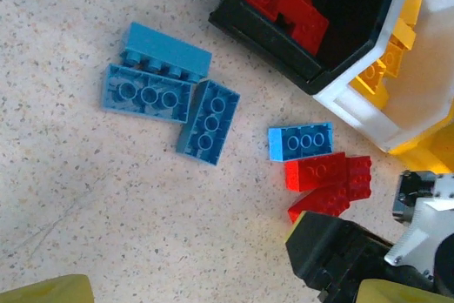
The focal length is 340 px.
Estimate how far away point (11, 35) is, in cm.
22.6
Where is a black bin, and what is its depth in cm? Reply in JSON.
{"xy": [326, 12], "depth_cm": 32.9}
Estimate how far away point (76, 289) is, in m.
0.08
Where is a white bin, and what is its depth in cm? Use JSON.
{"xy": [428, 76], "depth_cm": 35.8}
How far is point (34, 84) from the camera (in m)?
0.23
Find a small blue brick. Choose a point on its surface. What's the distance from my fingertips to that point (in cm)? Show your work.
Where the fingertips would meet: pixel (223, 295), depth ≈ 9.3 cm
Small blue brick: pixel (300, 140), depth ≈ 32.1 cm
Ahead = object depth − fingertip depth = 32.1 − 9.3 = 22.8 cm
Right of the fingertips ≈ 7.6 cm
Down from the fingertips ≈ -6.3 cm
Straight-line distance = √(ahead² + right² + down²) = √(22.8² + 7.6² + (-6.3)²) = 24.8 cm
